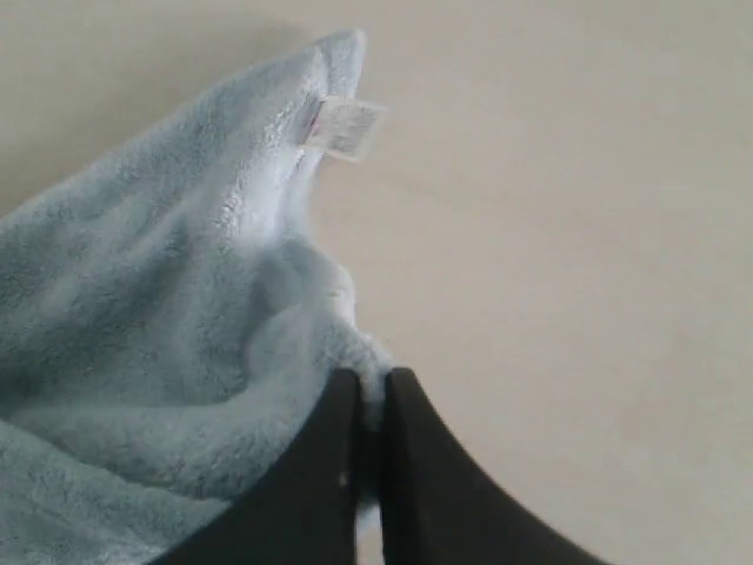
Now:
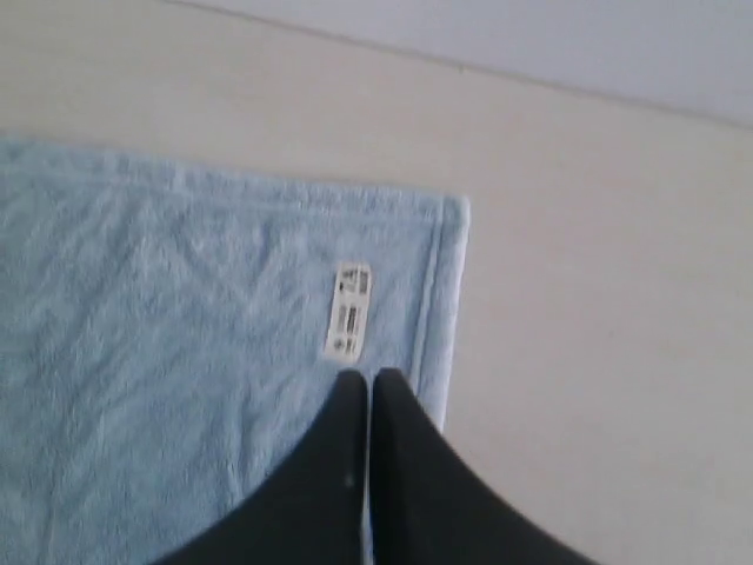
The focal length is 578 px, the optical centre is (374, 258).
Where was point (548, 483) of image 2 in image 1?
[627, 256]
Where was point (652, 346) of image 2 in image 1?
[724, 146]
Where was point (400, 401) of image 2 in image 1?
on the gripper
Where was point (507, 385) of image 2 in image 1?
[591, 170]
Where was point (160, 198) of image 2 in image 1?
out of view
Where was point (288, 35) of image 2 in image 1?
out of view
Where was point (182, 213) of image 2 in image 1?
out of view
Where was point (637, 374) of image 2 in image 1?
[710, 169]
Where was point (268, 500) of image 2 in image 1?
on the gripper
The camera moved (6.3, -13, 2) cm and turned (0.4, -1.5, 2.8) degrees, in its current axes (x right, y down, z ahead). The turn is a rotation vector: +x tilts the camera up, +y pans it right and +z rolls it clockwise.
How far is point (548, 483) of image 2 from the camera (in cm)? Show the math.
Same point in image 1: (627, 256)
Lens distortion: small
Corrected for the turn = (627, 256) rotated by (-0.4, 1.5, -2.8) degrees = (645, 247)
Shift in y = 247 − 483 = -236 px
Pixels from centre = 247 − 258 = -11 px
Depth = (focal length × move down − pixels from centre × move ahead) / shift = (578 × (-13) − (-11) × 2) / (-236) = (-7514 − (-22)) / (-236) = -7492 / (-236) = 31.7 cm
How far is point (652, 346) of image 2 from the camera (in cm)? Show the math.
Same point in image 1: (724, 146)
Lens distortion: small
Corrected for the turn = (724, 146) rotated by (-0.4, 1.5, -2.8) degrees = (739, 131)
Shift in y = 131 − 346 = -215 px
Pixels from centre = 131 − 258 = -127 px
Depth = (focal length × move down − pixels from centre × move ahead) / shift = (578 × (-13) − (-127) × 2) / (-215) = (-7514 − (-254)) / (-215) = -7260 / (-215) = 33.8 cm
